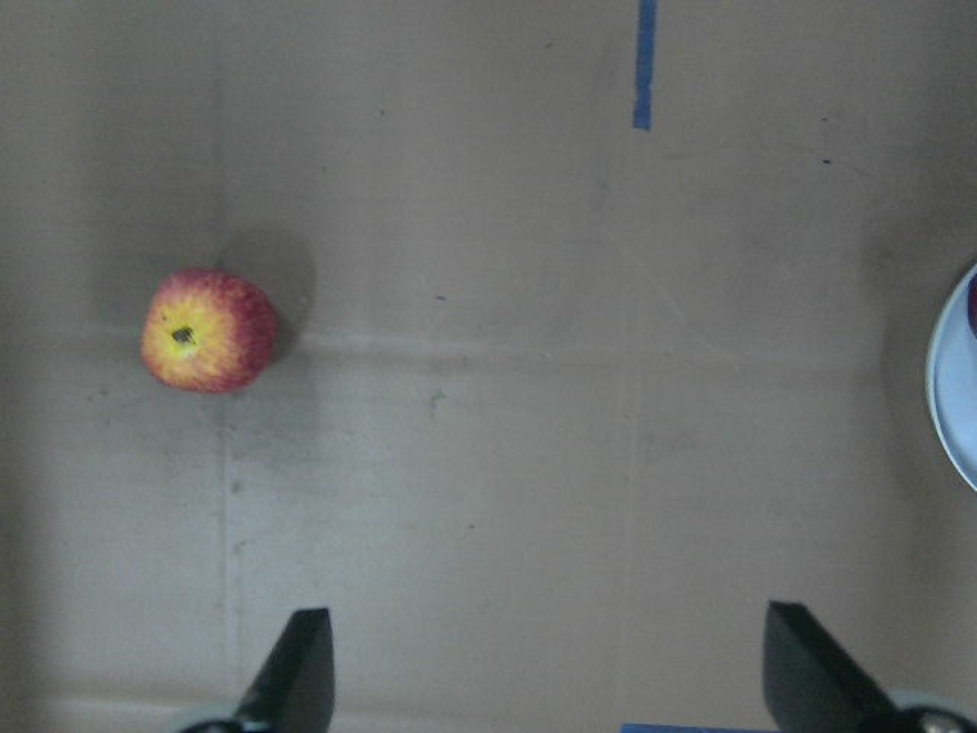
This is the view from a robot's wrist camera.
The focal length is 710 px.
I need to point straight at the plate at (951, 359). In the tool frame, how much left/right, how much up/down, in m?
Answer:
0.252 m right, 0.037 m up
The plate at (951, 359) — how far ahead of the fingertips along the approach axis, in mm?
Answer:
256 mm
